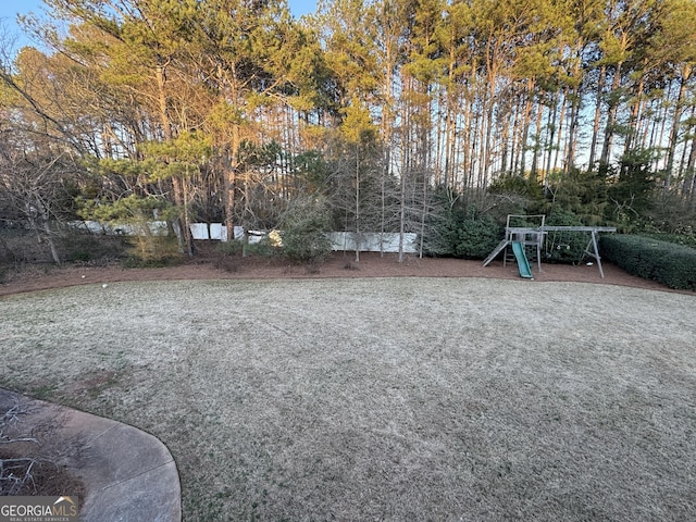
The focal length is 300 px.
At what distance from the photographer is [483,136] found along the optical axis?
12164mm

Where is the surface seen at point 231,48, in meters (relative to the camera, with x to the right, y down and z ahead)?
(-2.96, -5.38, 7.56)

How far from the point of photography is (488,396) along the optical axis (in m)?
2.87

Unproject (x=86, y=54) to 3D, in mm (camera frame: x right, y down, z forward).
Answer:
(-6222, -4902, 7105)

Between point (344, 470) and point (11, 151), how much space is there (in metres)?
10.5

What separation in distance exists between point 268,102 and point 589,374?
30.3ft

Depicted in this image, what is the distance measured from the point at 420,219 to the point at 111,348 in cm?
863

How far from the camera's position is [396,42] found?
37.6 feet

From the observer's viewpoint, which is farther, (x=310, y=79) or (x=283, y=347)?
(x=310, y=79)

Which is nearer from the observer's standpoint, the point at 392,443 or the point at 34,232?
the point at 392,443

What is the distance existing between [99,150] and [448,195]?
11.9 meters

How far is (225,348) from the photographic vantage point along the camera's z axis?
3.83 meters

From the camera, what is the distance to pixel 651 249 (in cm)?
749

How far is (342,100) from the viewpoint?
12.2 m

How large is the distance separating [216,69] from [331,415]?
373 inches

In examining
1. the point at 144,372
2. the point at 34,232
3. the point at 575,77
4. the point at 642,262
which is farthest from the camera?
the point at 575,77

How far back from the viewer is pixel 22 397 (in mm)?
2738

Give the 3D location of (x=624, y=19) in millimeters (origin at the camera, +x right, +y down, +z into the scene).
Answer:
(10301, -9006, 11117)

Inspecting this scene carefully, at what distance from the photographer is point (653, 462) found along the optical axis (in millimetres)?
2109

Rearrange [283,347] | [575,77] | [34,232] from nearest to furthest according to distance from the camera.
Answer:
[283,347], [34,232], [575,77]

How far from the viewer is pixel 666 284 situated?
6988 mm

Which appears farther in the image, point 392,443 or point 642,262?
point 642,262

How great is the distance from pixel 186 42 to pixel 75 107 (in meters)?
4.51
